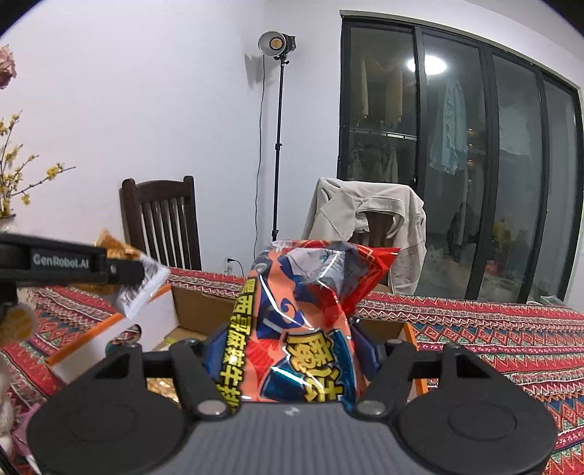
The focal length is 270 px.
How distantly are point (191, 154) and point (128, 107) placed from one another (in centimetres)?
41.0

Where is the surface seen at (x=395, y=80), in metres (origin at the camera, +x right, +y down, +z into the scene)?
(0.757, -1.350, 1.562)

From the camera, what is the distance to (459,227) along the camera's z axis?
6.241 ft

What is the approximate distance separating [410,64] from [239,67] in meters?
1.244

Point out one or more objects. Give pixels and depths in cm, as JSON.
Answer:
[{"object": "red bag", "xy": [303, 329], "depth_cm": 12.2}]

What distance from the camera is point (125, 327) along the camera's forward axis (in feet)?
0.908

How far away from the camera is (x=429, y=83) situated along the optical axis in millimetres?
1507

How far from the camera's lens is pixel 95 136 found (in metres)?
0.563

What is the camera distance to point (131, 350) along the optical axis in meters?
0.078

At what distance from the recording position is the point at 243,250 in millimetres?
1671

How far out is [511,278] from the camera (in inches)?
68.28

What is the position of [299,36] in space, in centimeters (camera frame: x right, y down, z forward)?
(4.7, -158.5, 139.8)

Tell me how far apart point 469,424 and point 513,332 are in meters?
0.504

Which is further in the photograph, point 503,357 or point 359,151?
point 359,151

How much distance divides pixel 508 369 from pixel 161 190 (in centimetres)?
108.4

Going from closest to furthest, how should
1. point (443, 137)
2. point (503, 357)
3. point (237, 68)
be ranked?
point (503, 357), point (237, 68), point (443, 137)

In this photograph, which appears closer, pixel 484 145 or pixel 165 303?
pixel 165 303

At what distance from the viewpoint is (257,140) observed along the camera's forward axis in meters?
1.580
